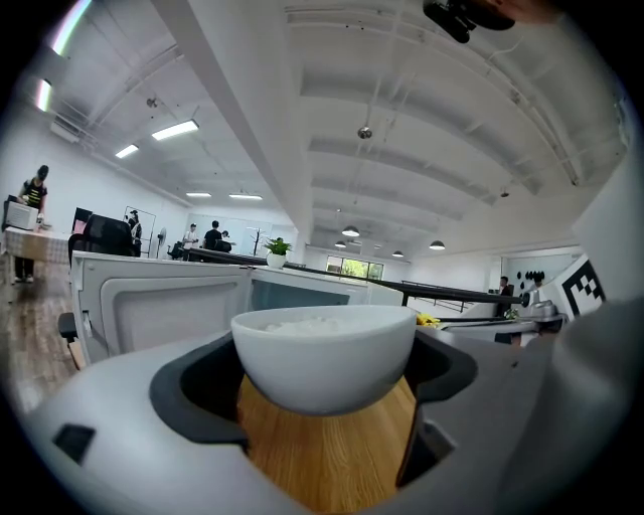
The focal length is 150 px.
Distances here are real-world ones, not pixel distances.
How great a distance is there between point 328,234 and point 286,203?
11.454ft

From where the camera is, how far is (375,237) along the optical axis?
5.928 metres

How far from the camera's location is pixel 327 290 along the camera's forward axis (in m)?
0.402

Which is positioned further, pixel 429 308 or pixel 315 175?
pixel 429 308

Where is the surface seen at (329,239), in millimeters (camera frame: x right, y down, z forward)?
(296, -757, 6158)

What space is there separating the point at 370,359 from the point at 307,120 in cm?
341.4

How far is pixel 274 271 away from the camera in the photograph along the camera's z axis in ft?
1.313

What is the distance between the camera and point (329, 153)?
296.3 centimetres

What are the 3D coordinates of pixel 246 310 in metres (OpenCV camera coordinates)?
(-0.214, 0.146, 0.389)

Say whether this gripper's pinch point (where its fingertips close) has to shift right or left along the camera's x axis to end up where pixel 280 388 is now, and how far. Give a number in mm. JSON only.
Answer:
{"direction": "left", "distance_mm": 30}

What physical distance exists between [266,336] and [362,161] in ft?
12.892

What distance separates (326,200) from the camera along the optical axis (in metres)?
4.922

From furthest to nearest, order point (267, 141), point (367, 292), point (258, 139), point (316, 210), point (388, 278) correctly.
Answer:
1. point (388, 278)
2. point (316, 210)
3. point (267, 141)
4. point (258, 139)
5. point (367, 292)

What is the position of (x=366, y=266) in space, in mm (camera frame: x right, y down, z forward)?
(1807, 314, 6023)

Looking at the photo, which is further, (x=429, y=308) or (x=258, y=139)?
(x=429, y=308)

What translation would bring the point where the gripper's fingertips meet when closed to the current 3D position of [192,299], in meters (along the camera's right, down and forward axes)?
(-0.235, 0.019, 0.104)

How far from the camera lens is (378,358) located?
0.062 meters

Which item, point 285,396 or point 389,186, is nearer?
point 285,396

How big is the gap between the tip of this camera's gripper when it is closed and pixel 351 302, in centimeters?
31.3

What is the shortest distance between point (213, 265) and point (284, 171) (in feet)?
7.863

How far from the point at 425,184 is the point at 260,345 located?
185.00 inches

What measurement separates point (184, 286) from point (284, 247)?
1.055ft

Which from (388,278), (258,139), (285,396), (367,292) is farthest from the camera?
(388,278)

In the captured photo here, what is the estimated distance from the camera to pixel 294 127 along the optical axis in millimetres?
1964

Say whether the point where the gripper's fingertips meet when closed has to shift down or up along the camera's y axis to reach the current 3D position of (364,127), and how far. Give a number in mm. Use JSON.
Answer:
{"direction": "up", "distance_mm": 1739}

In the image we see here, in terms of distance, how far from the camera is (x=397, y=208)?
14.702ft

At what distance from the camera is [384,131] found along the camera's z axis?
7.157 ft
